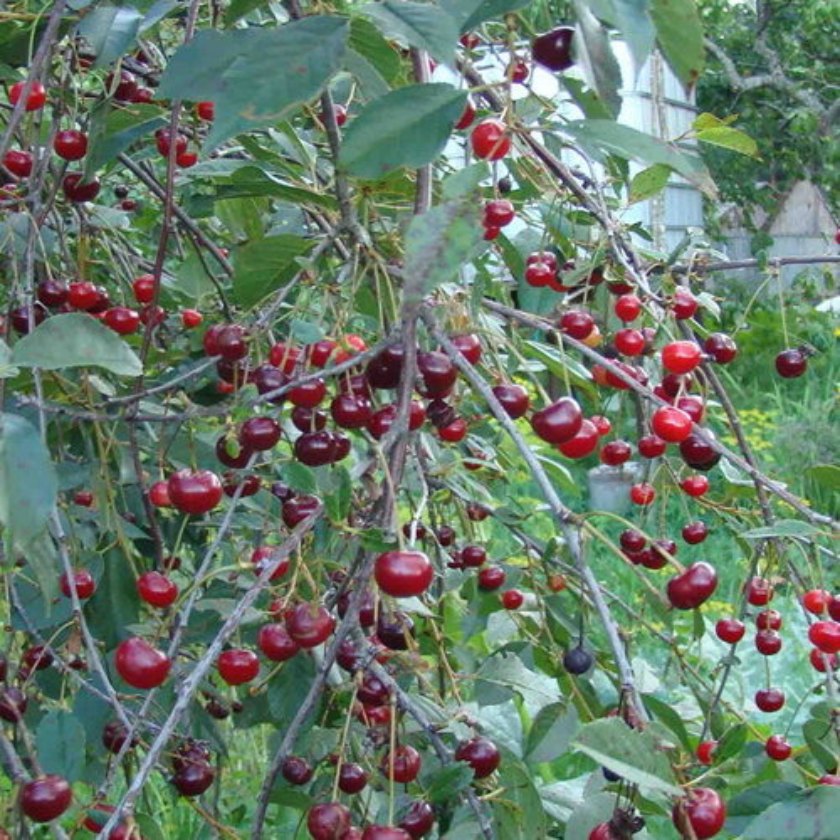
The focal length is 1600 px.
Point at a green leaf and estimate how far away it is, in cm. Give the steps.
Location: (256, 73)
Opposite edges: (158, 96), (346, 42)
Span in pixels = √((346 - 158)² + (96 - 42)²) = 196 px
Real span ≈ 7.0 cm
Depth = focal length · real span / span in pixels = 1600 · 7.0 / 196 = 57.1 cm
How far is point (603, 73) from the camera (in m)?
0.57
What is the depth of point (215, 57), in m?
0.63
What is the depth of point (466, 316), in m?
0.76
